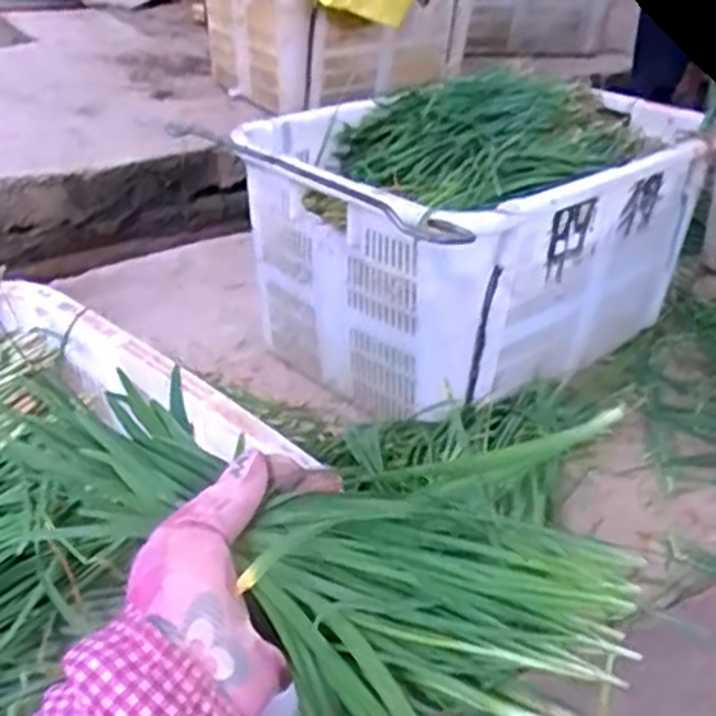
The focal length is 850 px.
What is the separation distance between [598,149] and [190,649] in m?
1.163

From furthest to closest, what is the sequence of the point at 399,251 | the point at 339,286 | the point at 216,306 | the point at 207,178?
1. the point at 207,178
2. the point at 216,306
3. the point at 339,286
4. the point at 399,251

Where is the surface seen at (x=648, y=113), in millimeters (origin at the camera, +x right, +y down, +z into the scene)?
(470, -396, 1389)

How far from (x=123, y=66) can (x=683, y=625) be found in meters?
2.093

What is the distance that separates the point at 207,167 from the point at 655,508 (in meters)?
1.309

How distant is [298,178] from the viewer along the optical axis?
105.8 cm

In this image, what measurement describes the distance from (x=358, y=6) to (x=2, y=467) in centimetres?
154.8

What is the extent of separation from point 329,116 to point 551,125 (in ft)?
1.114

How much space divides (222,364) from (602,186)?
63.0 cm

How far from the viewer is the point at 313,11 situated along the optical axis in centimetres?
196.9

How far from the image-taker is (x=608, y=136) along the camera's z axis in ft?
4.464

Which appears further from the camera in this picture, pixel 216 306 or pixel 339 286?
pixel 216 306

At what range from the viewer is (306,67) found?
2.089m

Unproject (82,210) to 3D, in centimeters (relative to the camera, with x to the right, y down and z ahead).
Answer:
(-60.1, -32.2, 184.4)

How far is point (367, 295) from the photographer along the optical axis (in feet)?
3.638

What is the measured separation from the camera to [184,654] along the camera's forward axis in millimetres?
306

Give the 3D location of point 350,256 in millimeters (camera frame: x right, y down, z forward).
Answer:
(-10, -130, 1085)

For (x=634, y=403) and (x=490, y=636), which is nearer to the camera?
(x=490, y=636)

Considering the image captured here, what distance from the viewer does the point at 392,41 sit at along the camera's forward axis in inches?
85.66

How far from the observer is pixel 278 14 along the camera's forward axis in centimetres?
198.0

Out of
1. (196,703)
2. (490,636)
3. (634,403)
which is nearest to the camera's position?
(196,703)

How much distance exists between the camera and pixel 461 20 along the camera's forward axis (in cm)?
225.3

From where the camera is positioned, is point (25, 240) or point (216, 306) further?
point (25, 240)
